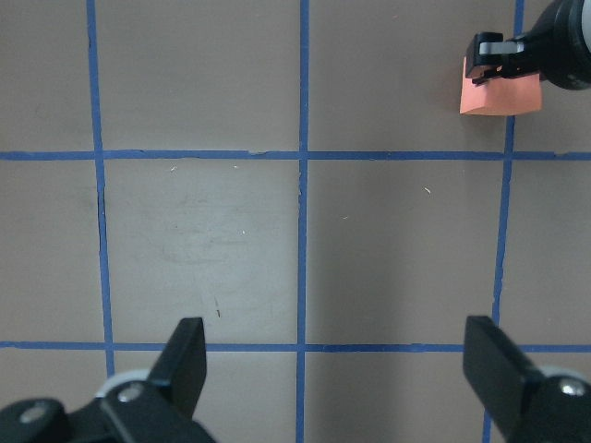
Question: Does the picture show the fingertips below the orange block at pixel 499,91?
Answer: yes

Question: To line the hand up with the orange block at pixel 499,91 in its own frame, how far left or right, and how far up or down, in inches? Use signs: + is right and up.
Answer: [7.1, 4.3]

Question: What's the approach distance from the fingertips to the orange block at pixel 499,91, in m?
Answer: 0.310

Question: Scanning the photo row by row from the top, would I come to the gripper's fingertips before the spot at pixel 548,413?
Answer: yes

